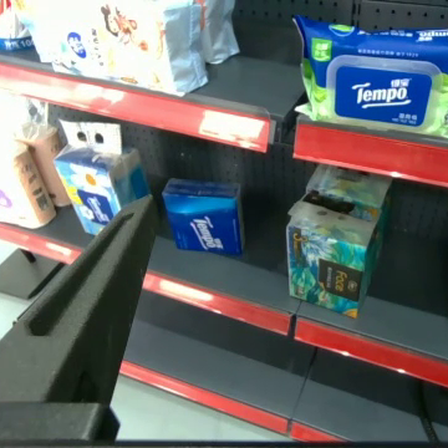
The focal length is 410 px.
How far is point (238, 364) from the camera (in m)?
1.088
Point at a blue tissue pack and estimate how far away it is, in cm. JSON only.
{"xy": [203, 203], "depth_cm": 77.4}
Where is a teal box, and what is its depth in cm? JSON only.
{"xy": [103, 178], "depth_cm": 77.8}
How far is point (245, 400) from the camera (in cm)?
101.7
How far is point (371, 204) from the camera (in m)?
0.668
